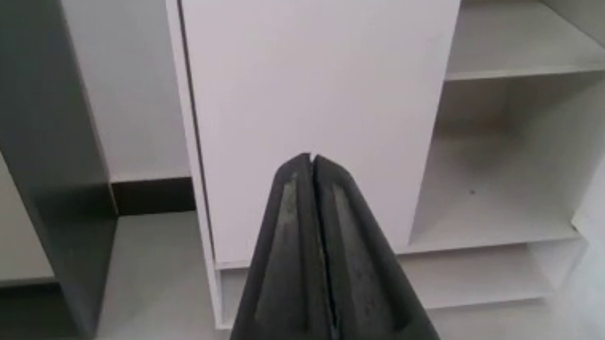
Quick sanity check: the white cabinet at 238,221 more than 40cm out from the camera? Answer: Yep.
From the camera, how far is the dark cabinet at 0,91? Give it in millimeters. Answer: 539mm.
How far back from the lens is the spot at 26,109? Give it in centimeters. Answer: 59.8cm.
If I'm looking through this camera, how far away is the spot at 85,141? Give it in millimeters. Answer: 813mm.
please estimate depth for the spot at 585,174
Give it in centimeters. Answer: 71.8cm.
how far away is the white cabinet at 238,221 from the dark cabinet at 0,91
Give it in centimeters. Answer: 30.3cm.
